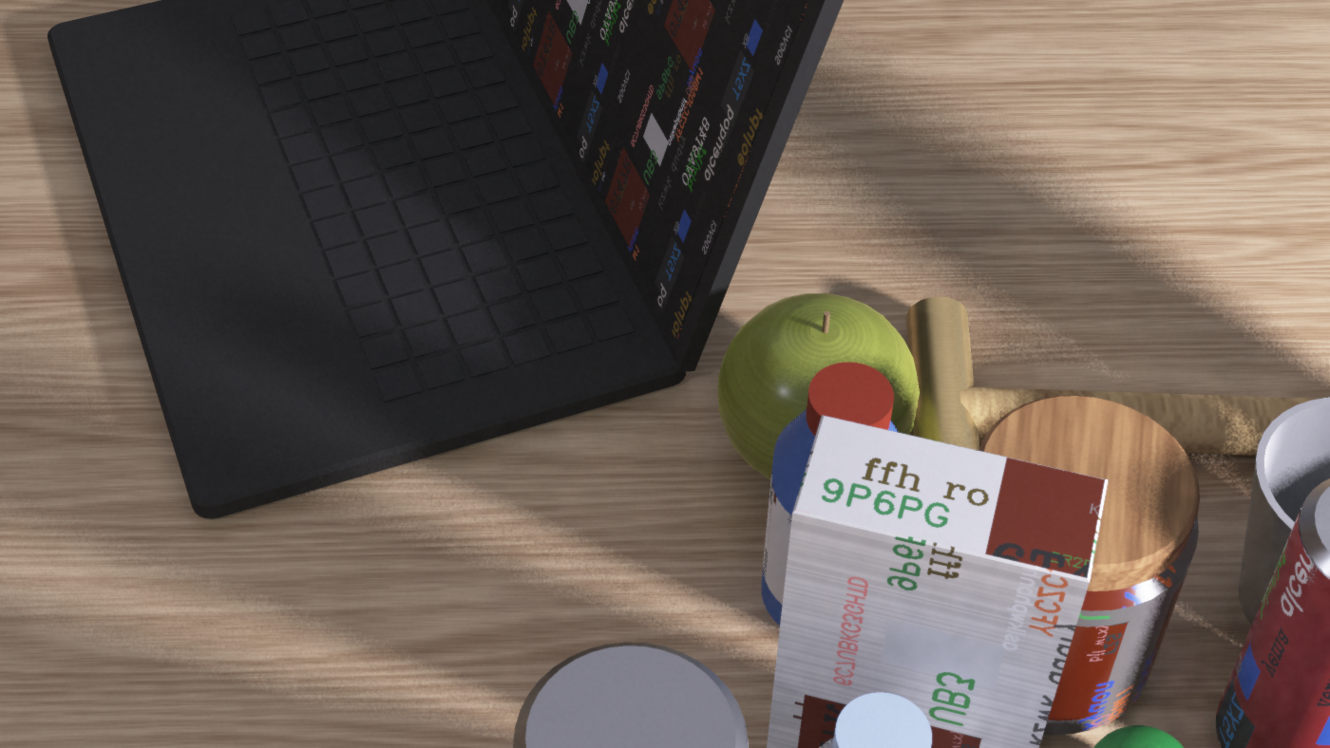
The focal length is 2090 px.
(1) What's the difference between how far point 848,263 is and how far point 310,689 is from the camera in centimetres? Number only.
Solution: 15.0
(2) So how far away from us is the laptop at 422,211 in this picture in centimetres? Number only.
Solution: 93.8
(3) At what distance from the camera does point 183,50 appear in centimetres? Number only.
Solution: 100.7
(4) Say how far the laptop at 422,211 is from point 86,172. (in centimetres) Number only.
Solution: 16.3
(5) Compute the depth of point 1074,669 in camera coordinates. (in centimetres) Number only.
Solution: 74.3
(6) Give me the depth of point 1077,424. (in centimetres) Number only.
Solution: 74.2
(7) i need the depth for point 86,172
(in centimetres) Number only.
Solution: 96.9
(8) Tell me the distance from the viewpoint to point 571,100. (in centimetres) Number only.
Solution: 95.5
